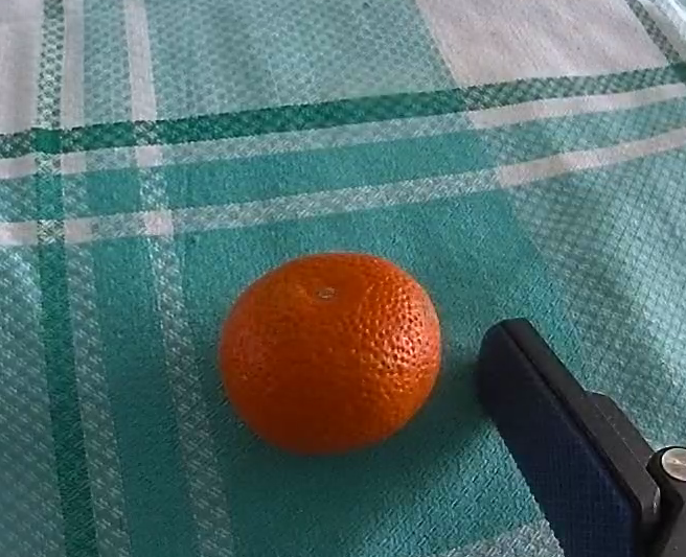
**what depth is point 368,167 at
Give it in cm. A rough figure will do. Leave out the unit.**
14

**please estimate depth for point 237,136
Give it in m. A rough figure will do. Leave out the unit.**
0.14

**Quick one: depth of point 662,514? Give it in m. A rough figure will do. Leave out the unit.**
0.07

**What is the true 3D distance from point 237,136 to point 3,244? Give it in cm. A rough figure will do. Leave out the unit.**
6

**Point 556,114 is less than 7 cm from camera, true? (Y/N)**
N

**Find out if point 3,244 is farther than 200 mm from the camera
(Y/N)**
N

